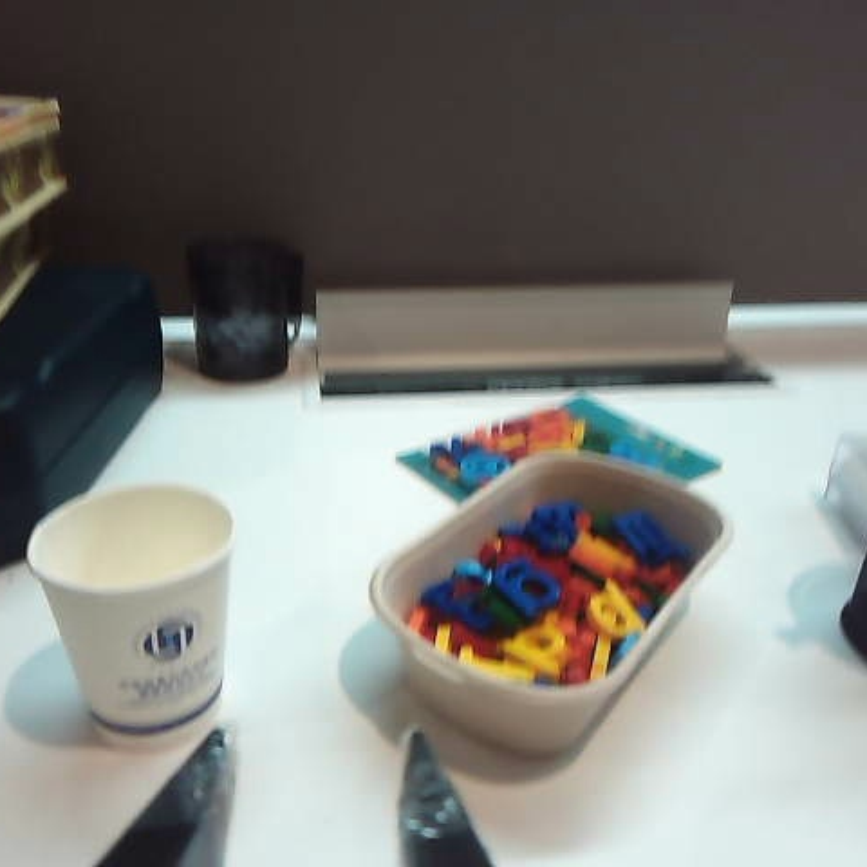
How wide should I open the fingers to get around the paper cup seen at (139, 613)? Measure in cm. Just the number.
6.2

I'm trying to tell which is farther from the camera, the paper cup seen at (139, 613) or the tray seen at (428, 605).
tray

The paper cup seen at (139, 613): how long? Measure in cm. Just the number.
9.7

